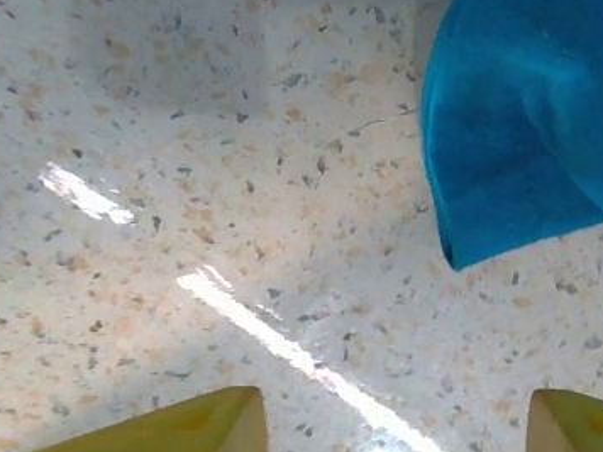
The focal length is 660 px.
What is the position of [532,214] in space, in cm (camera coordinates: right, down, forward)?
(4.7, -0.2, 13.0)

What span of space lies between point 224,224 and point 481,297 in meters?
0.057

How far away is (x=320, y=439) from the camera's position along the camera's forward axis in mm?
154

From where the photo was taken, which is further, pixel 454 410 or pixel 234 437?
pixel 454 410

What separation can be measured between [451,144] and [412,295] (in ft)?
0.114

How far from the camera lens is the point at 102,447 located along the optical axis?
0.253 feet

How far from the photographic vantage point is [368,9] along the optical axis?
0.123m

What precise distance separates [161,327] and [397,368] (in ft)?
0.170

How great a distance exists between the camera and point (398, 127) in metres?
0.130

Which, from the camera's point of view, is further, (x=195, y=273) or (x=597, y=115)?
(x=195, y=273)

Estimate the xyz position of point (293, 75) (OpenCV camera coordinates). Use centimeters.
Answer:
(-0.1, -2.9, 12.8)

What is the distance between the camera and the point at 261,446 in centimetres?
9.5

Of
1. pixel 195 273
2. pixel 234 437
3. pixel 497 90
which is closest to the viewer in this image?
pixel 234 437

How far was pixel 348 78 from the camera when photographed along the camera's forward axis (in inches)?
5.01

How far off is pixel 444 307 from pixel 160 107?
2.83 inches

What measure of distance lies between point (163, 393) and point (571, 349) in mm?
91

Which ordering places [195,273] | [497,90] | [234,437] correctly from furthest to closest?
1. [195,273]
2. [497,90]
3. [234,437]

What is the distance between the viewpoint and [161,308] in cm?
14.6

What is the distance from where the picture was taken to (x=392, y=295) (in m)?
0.142

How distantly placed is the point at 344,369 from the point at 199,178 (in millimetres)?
53

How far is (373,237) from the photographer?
138 millimetres

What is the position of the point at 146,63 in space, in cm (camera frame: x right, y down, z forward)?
(-2.9, -3.1, 12.9)

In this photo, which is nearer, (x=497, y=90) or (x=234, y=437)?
(x=234, y=437)
